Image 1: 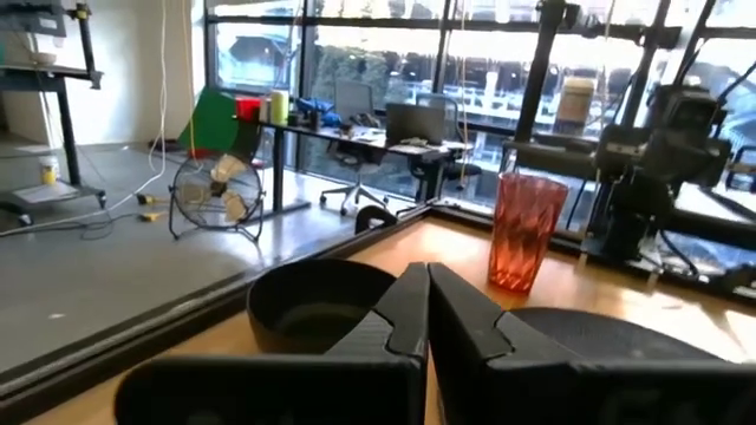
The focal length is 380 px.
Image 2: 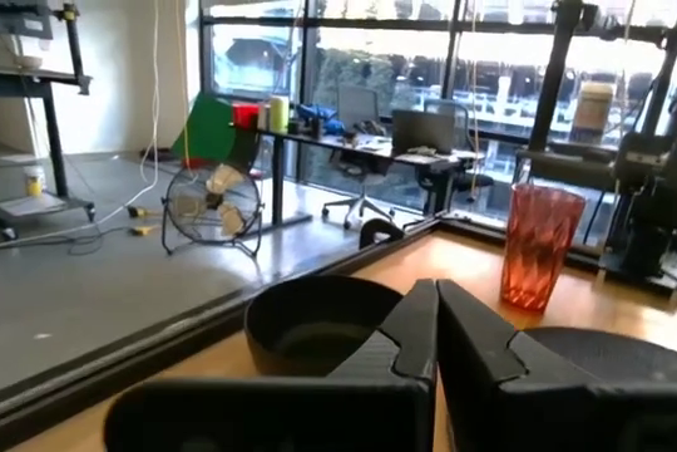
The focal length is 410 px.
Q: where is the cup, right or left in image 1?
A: right
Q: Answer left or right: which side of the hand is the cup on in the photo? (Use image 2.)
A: right
